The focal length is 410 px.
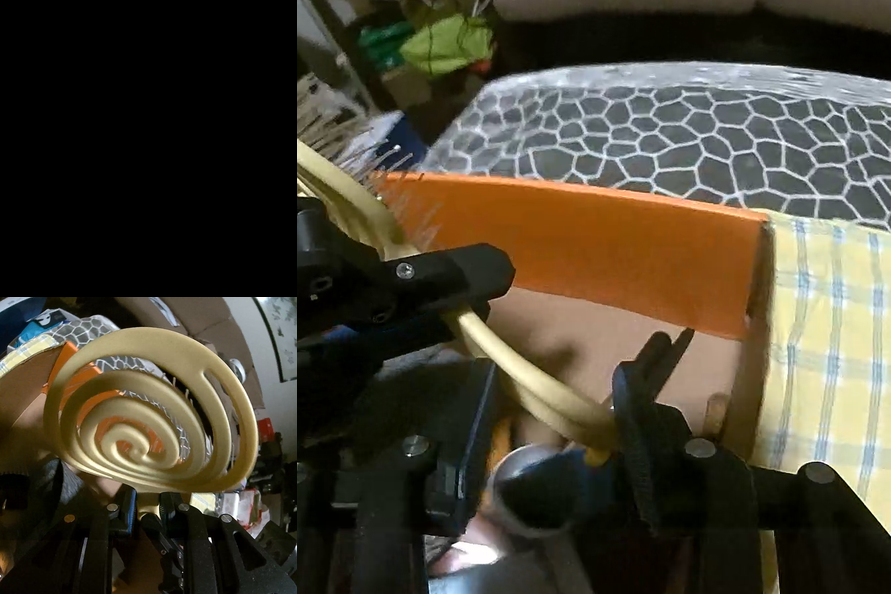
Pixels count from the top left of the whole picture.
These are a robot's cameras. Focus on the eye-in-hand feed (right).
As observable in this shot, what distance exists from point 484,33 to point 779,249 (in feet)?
3.593

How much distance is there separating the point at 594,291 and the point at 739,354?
89 mm

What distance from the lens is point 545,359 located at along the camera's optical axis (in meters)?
0.236

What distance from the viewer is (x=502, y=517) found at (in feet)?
0.530

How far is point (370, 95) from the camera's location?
946 mm

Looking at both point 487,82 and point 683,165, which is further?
point 487,82

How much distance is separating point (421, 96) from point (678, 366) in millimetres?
1447

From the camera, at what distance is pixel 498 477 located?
16.9 centimetres

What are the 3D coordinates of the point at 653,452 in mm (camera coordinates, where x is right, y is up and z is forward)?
(13, -33, 81)

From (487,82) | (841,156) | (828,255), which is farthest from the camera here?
(487,82)

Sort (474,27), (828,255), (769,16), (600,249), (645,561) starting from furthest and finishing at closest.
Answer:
(474,27) → (769,16) → (828,255) → (600,249) → (645,561)

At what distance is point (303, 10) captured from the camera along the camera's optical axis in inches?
35.35

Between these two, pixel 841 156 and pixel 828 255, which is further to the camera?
pixel 841 156

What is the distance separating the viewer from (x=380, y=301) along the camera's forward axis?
0.340ft

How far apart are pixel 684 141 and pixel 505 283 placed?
9.21 inches

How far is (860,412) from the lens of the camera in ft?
0.586

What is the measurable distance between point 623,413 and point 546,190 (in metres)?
0.112

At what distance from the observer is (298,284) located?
7.5 cm

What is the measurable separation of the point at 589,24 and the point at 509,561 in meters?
0.942

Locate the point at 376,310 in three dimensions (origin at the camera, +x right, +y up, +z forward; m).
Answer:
(-0.063, -0.005, 0.107)

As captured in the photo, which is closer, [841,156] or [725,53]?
[841,156]

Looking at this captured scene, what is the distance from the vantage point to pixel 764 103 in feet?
1.024

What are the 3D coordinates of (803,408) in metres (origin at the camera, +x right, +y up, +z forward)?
(0.110, -0.060, 0.188)
